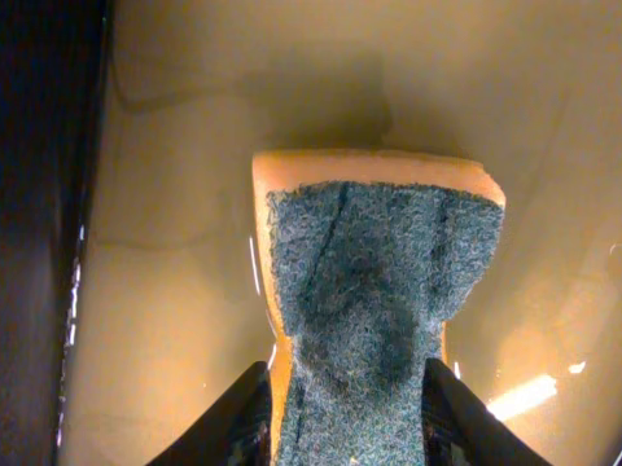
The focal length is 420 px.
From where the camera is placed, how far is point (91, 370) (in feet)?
0.41

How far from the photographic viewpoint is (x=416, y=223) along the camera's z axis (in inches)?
3.38

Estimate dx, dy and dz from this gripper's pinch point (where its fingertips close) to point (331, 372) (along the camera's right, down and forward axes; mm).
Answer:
(-3, -2, 0)

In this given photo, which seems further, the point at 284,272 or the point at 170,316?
the point at 170,316

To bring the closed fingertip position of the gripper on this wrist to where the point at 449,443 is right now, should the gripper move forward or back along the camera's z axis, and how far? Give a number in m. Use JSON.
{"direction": "back", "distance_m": 0.025}

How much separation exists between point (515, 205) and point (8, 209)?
0.382 ft

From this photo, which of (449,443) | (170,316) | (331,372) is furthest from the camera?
(170,316)

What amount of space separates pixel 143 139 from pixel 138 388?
0.241 feet

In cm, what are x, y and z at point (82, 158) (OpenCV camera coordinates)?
(-5.4, -1.8, 10.5)

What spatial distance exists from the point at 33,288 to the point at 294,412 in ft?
0.22

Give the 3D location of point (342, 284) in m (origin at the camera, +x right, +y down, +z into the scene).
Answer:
(0.007, 0.011, 0.090)

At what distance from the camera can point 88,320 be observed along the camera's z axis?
0.397 feet

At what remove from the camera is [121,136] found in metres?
0.11

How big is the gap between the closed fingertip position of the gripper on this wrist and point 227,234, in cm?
4.9

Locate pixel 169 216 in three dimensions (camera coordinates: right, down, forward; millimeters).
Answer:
(-37, -4, 113)

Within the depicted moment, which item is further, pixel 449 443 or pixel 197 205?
pixel 197 205

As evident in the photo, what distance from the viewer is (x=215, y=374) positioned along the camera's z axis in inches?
5.03

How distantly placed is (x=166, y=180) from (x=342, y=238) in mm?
51

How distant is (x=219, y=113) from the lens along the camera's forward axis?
0.10 meters

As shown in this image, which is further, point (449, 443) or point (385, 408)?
point (385, 408)

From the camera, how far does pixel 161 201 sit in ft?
0.37

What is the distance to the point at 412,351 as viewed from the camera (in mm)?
94

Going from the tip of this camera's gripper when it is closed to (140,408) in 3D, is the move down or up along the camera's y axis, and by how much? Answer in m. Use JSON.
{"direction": "down", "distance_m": 0.019}

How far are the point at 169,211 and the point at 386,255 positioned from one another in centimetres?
5.9

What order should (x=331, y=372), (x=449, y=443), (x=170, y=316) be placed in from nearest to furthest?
(x=449, y=443)
(x=331, y=372)
(x=170, y=316)

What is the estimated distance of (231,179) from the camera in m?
0.11

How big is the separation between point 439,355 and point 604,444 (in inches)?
3.51
